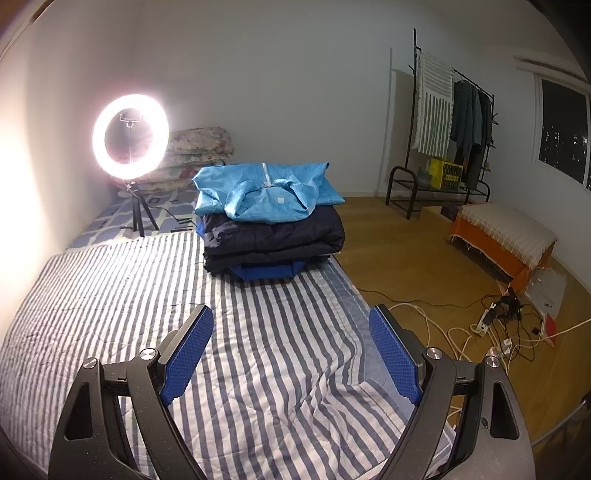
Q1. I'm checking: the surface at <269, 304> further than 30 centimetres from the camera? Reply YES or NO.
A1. YES

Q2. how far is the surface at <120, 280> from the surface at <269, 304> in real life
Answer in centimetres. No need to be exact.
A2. Straight line: 41 centimetres.

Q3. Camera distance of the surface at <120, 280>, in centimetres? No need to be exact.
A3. Close to 48 centimetres.

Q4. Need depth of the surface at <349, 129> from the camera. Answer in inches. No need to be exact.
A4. Maybe 71 inches.

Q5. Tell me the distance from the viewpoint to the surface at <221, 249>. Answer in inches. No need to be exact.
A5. The surface at <221, 249> sits about 16 inches away.

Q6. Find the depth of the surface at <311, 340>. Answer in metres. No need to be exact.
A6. Roughly 0.39 metres.

